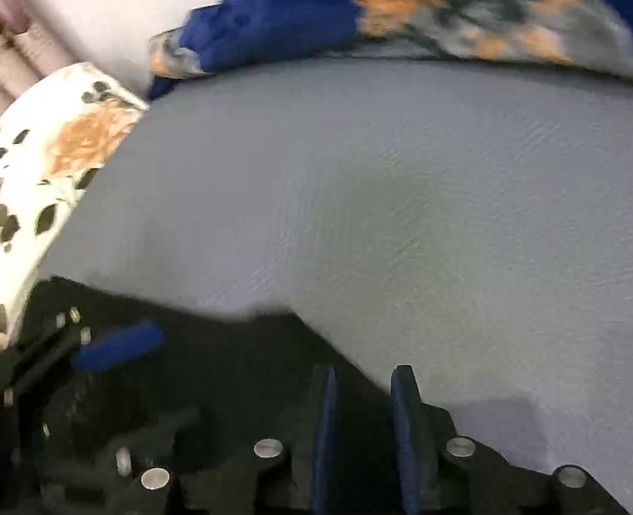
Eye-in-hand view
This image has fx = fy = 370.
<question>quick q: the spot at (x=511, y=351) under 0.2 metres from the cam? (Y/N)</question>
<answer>Y</answer>
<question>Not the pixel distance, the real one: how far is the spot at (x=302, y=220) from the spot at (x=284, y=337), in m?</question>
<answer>0.082 metres</answer>
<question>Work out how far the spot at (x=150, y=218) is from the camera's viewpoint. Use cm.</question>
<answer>Estimated at 33.7 centimetres.</answer>
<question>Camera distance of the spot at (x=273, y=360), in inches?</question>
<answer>I'd say 7.6 inches.</answer>
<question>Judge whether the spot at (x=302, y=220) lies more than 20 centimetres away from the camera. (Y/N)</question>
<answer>Y</answer>
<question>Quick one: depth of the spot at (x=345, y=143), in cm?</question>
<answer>I'd say 26.8 centimetres.</answer>
